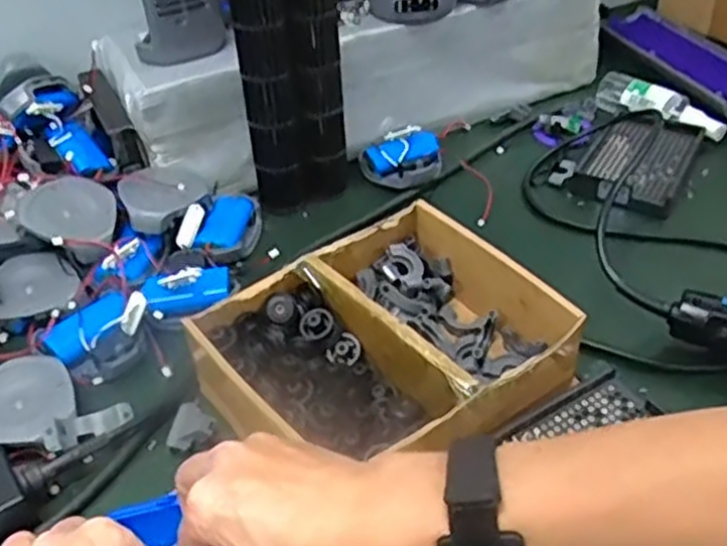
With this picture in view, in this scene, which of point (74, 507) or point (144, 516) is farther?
point (74, 507)

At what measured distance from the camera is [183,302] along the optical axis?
0.58 metres

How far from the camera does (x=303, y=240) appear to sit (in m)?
0.68

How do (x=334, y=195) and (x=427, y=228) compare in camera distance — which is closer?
(x=427, y=228)

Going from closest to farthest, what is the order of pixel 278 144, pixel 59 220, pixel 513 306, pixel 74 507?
pixel 74 507 < pixel 513 306 < pixel 59 220 < pixel 278 144

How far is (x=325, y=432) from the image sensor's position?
1.577 feet

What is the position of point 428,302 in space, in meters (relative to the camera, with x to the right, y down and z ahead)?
(0.048, 0.022, 0.560)

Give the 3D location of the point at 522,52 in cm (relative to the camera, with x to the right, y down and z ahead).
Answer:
(16.9, -23.4, 80.7)

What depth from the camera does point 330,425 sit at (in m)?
0.48

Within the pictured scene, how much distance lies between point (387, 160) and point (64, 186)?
0.933ft

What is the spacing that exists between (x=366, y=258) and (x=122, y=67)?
287mm

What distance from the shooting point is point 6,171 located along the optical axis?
64.2cm

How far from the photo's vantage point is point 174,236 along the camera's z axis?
64.1 centimetres

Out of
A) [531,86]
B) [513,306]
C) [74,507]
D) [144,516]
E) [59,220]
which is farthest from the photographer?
[531,86]

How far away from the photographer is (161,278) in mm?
585

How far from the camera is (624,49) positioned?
34.64 inches

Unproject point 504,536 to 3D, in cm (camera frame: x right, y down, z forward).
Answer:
(5.7, 10.5, 30.4)

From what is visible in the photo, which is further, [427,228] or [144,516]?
[427,228]

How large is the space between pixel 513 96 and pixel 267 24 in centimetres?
33.9

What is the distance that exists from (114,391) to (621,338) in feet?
1.23

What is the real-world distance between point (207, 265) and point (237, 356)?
14.6 centimetres

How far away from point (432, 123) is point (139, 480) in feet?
1.56

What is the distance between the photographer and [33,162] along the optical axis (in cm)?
63.9
